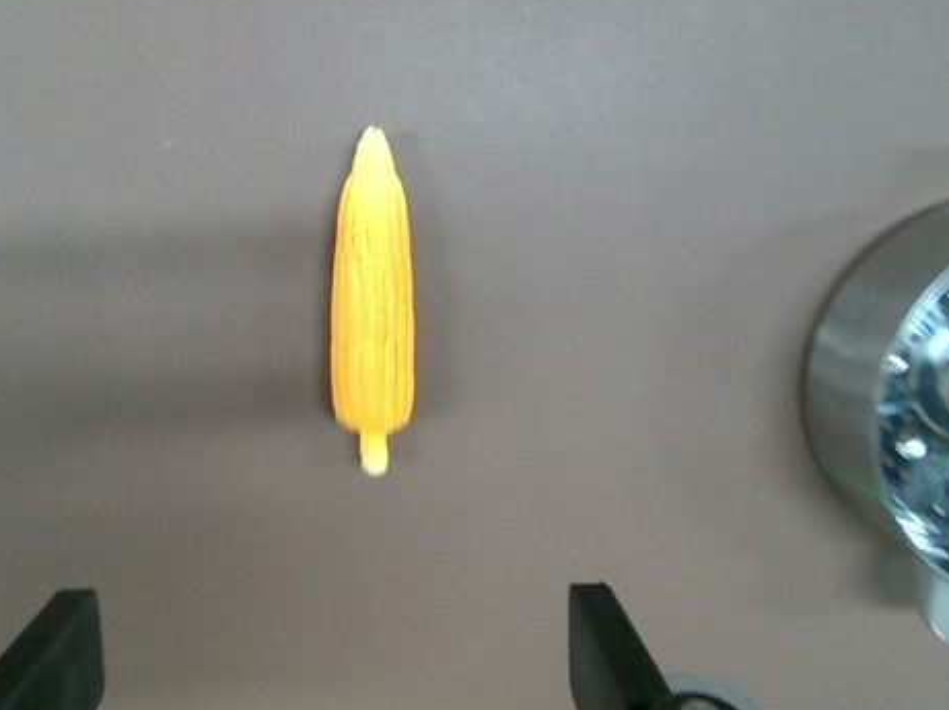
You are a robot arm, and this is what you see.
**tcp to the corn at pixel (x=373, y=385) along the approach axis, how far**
29.8 cm

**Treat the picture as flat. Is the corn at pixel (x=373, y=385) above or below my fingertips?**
above

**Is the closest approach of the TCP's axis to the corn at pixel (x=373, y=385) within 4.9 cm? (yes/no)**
yes

